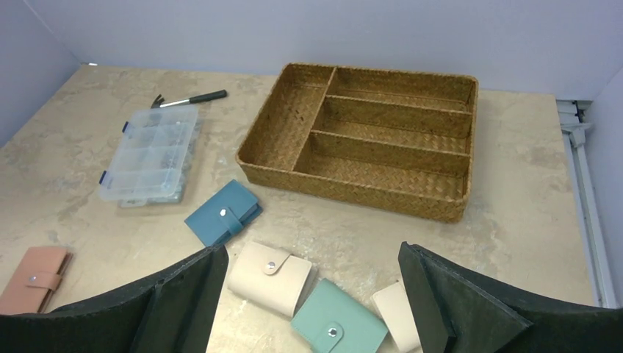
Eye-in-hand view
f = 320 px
Prompt: Give me the width of the card holder located at column 271, row 276, please. In inches, please. Just the number.
Response: 3.0

Prompt: What is the longest measurement of the card holder located at column 271, row 276? In inches, please. Just the number.
Response: 4.3

Prompt: The card holder located at column 271, row 276 is how far from the camera? In inches, please. Just the number.
Response: 17.1

Prompt: Quick one: depth of the pale teal-green wallet? In inches, please. Just the number.
Response: 15.3

